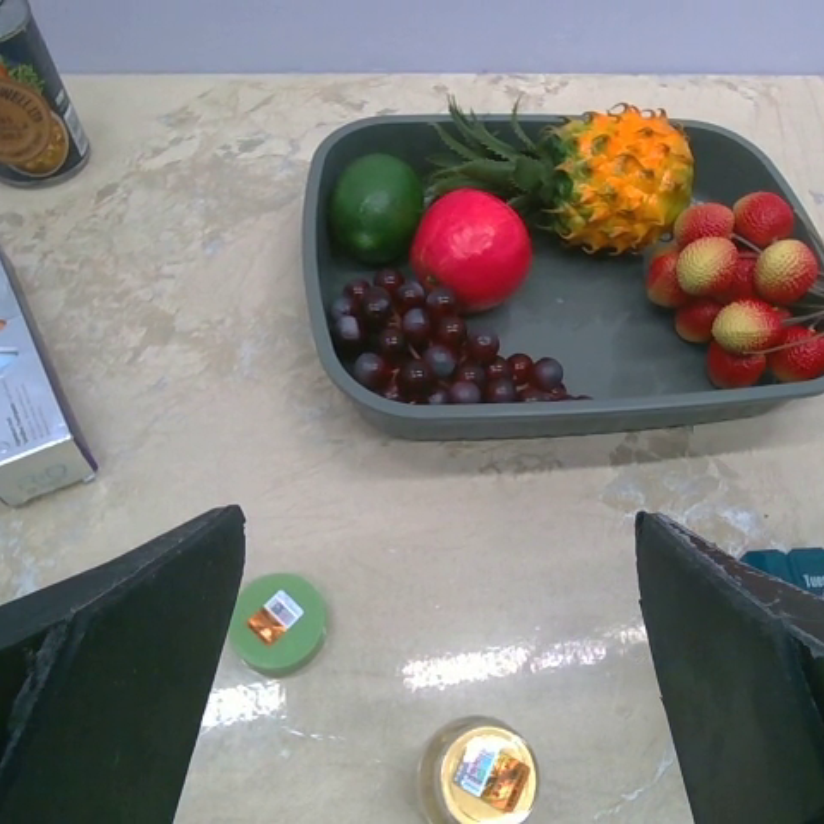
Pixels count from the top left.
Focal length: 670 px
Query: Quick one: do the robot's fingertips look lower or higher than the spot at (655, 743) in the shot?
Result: In the shot, the robot's fingertips appear higher than the spot at (655, 743).
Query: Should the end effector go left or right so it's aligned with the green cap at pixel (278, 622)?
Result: Pretty sure it's left.
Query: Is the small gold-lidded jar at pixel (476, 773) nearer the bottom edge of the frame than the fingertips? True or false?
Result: True.
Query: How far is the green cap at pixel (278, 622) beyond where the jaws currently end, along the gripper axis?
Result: Roughly 2.8 in.
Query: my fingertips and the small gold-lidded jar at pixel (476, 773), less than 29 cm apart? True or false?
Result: True.
